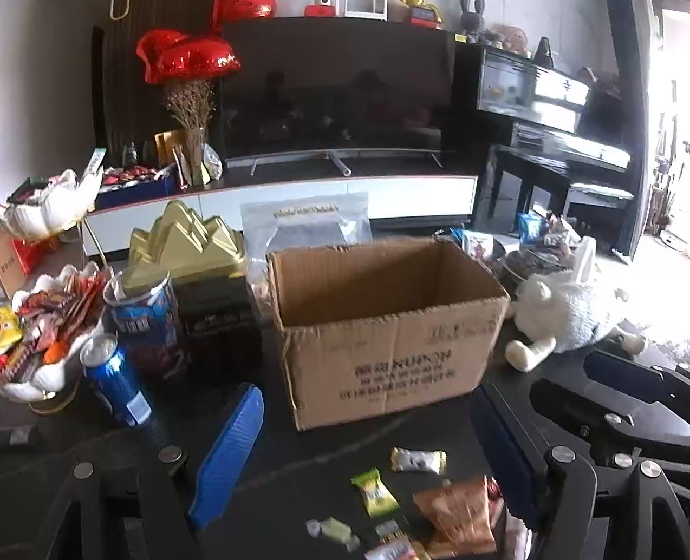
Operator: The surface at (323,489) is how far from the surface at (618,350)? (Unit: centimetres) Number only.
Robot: 54.0
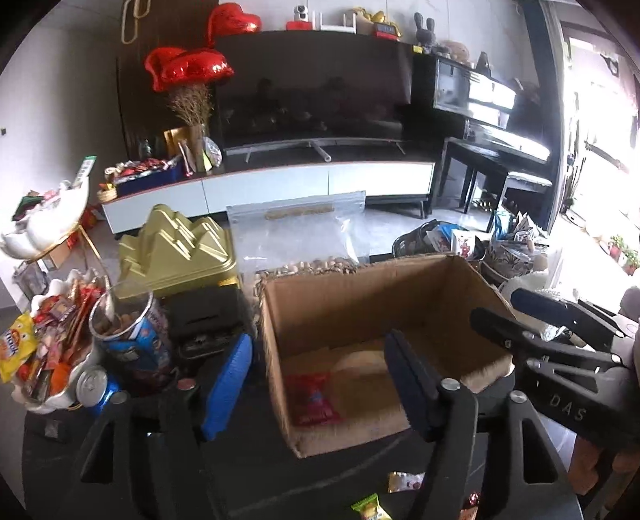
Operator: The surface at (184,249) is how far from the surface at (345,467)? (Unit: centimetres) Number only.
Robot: 34.6
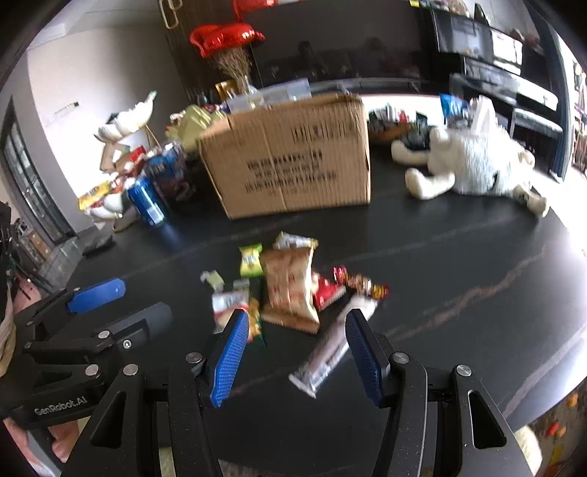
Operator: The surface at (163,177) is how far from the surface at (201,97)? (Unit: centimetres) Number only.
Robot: 149.3
